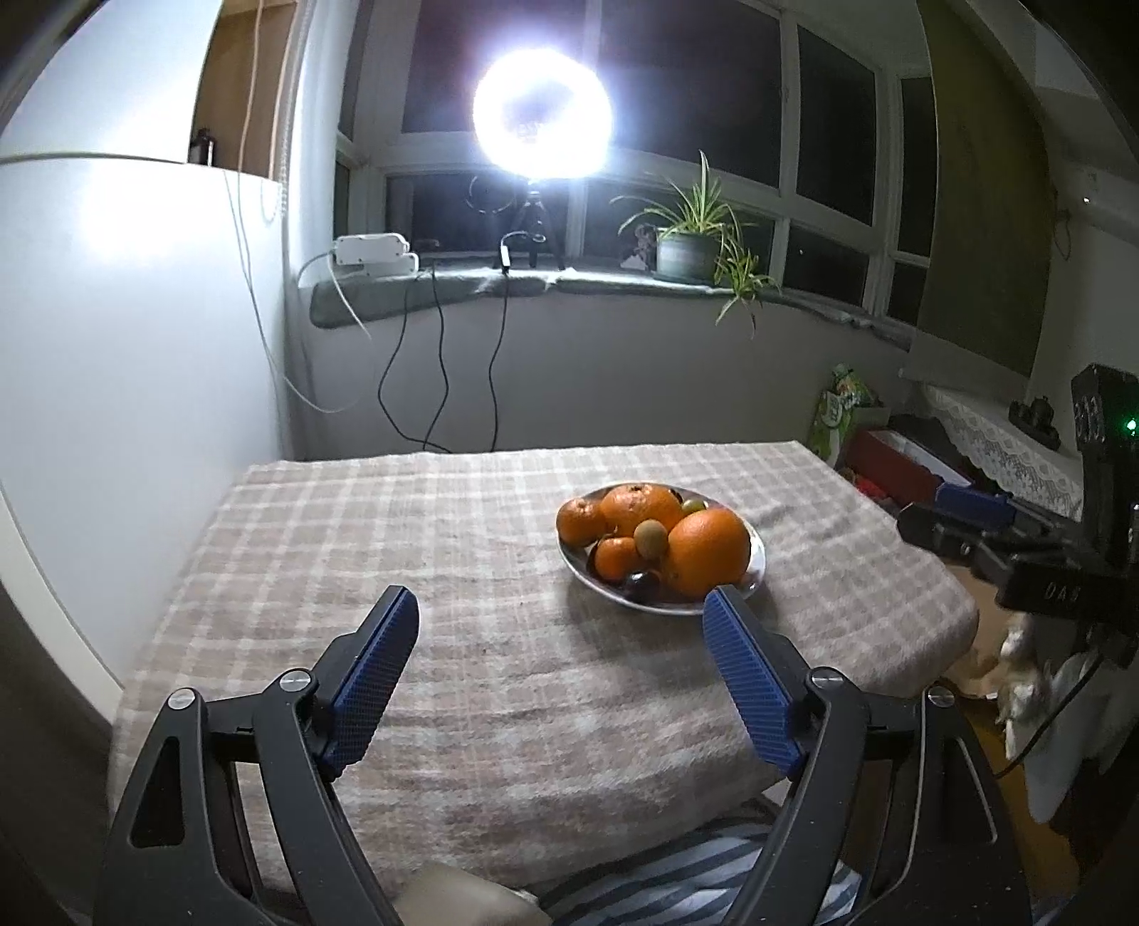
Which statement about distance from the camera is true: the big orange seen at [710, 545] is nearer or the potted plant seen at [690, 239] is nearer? the big orange is nearer
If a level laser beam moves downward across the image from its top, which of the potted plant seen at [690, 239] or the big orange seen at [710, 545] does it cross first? the potted plant
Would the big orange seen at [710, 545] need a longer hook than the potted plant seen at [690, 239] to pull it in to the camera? no
